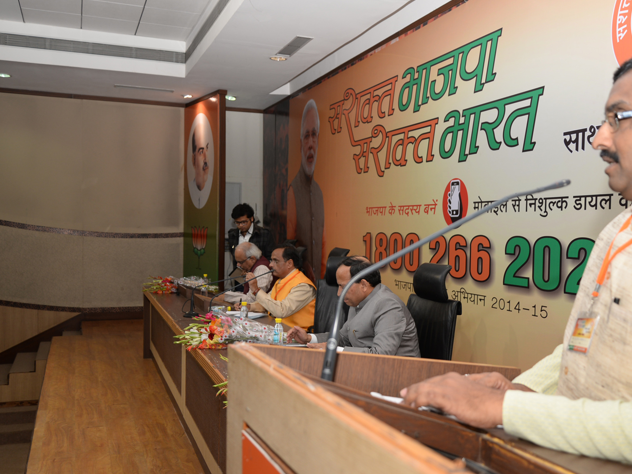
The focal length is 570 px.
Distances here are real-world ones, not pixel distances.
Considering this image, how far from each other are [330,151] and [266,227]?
2.14 m

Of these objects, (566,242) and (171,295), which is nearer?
(566,242)

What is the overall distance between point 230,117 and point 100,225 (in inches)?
83.6

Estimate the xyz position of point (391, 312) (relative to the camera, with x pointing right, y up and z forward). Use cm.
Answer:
(38, -37, 278)

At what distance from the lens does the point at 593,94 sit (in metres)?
2.31

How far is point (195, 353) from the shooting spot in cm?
306

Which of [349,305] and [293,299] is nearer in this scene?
[349,305]

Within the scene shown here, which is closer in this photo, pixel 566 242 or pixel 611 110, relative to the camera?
pixel 611 110

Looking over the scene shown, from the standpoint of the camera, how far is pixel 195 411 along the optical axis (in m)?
3.28

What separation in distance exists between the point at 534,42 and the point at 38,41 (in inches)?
190

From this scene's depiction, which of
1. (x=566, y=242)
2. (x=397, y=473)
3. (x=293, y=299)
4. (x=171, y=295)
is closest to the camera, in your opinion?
(x=397, y=473)

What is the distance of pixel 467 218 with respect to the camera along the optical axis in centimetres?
111

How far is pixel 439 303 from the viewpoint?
2764 mm

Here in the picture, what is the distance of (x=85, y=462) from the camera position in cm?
322

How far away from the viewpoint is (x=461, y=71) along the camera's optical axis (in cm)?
321

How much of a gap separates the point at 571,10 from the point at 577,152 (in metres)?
0.63

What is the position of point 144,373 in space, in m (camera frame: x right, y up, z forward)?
(-1.47, -1.18, 5.06)

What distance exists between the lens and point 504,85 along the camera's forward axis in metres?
2.85

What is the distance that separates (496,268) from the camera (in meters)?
2.87

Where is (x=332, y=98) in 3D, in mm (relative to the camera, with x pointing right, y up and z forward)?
(149, 1211, 5013)

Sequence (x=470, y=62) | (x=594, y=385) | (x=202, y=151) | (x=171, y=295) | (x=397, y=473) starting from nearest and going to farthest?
(x=397, y=473)
(x=594, y=385)
(x=470, y=62)
(x=171, y=295)
(x=202, y=151)

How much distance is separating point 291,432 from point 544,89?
224 centimetres

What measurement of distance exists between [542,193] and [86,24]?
467cm
